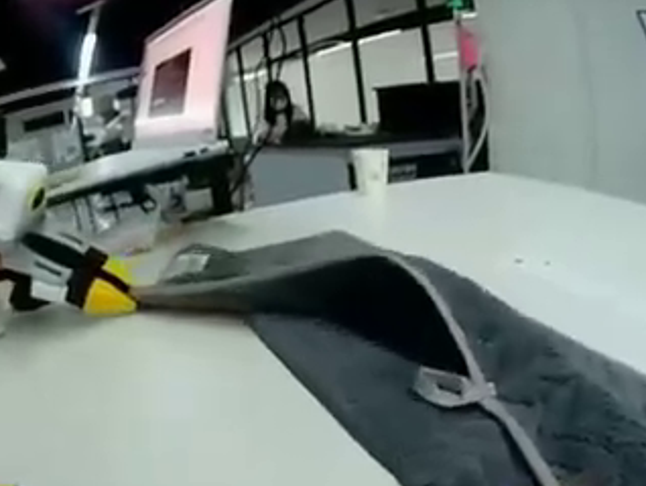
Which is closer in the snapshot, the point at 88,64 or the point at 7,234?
the point at 7,234

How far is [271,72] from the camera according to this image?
580.2 centimetres

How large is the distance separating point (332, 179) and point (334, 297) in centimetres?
229.5

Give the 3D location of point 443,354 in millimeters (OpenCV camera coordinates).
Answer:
(73, 64, 243)

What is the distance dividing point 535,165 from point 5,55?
561.9 centimetres

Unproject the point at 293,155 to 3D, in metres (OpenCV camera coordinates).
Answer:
(-0.181, -0.578, 2.804)

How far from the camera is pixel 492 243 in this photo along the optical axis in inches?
19.95

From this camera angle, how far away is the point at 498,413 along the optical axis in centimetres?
19.0

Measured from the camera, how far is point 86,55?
187.13 inches

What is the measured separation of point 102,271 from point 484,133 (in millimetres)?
2674

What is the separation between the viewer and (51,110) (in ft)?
16.05

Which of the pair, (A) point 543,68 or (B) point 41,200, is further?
(A) point 543,68

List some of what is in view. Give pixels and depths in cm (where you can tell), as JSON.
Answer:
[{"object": "towel", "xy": [594, 407]}, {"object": "monitor", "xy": [194, 72], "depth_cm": 61.8}, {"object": "paper cup", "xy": [370, 169], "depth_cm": 80.8}]

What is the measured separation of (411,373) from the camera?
0.24 metres

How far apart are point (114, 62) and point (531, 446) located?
20.426 ft

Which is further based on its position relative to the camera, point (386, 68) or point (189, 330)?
point (386, 68)

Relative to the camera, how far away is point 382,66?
13.833 feet

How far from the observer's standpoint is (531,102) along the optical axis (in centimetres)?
241.6
